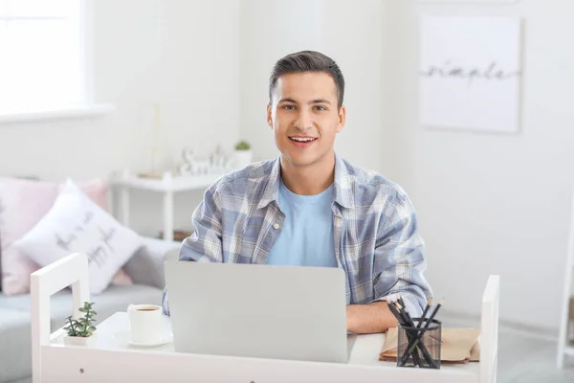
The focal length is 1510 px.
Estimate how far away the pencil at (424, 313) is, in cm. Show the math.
Opposite edges: (431, 299), (417, 328)
Actual size across the line of sight ≈ 5.7 cm
Apparent size = √((431 − 417)² + (328 − 299)²) = 32 px
Depth = focal length × actual size ÷ apparent size = 1510 × 5.7 ÷ 32 = 269.0 cm
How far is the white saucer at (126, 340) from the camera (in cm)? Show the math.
Opposite edges: (112, 335), (172, 341)
Actual size across the line of sight ≈ 11.3 cm
Apparent size = √((172 − 112)² + (341 − 335)²) = 60 px
Depth = focal length × actual size ÷ apparent size = 1510 × 11.3 ÷ 60 = 284.4 cm
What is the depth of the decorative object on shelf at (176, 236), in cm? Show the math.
Opposite edges: (159, 232), (190, 235)
Actual size across the line of sight ≈ 11.2 cm
Apparent size = √((190 − 159)² + (235 − 232)²) = 31 px
Depth = focal length × actual size ÷ apparent size = 1510 × 11.2 ÷ 31 = 545.5 cm
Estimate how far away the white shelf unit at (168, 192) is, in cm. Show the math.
Opposite edges: (110, 176), (215, 180)
Actual size across the line of sight ≈ 37.0 cm
Apparent size = √((215 − 110)² + (180 − 176)²) = 105 px
Depth = focal length × actual size ÷ apparent size = 1510 × 37.0 ÷ 105 = 532.1 cm
